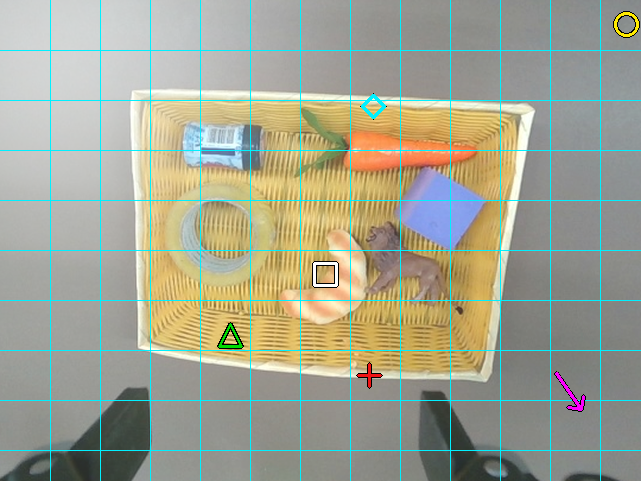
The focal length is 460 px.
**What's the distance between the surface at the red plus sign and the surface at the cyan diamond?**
0.282 m

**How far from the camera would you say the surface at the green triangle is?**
0.531 m

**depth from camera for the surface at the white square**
0.521 m

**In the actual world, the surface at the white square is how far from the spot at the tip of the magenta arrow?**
0.367 m

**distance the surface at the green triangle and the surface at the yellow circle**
0.542 m

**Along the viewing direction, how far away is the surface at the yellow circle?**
0.472 m

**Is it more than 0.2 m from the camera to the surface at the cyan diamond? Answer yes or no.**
yes

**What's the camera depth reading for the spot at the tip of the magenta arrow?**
0.573 m

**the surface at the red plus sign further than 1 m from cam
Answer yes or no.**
no

